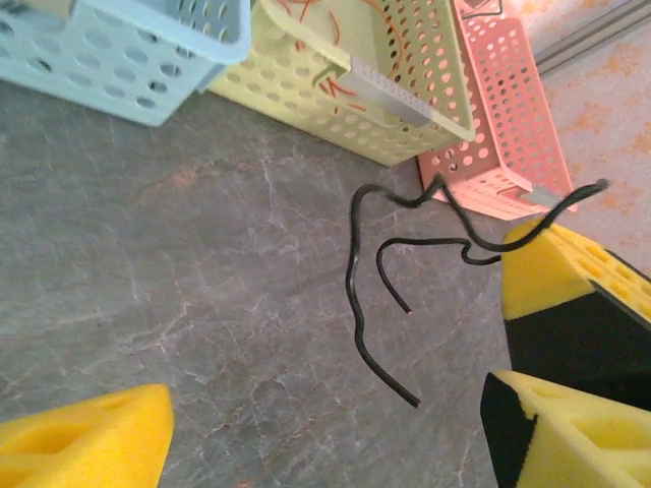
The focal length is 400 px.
Measured from the camera, is pixel (x=566, y=462) farther than pixel (x=226, y=57)? Answer yes or no.
No.

Say which is nearer to the lens: pixel (x=242, y=329) or pixel (x=34, y=142). Answer in a sentence.
Pretty sure it's pixel (x=34, y=142).

In three-dimensional space, how far apart are pixel (x=226, y=57) and pixel (x=242, y=329)? Tell me briefly.
Around 141 mm, point to point.

If I'm looking through this camera, how far away is pixel (x=187, y=199)? Tell me briefly.
Around 227 mm.

How far away from the viewer does pixel (x=270, y=89) sit? Answer in a sentence.
Pixel (x=270, y=89) sits about 254 mm away.

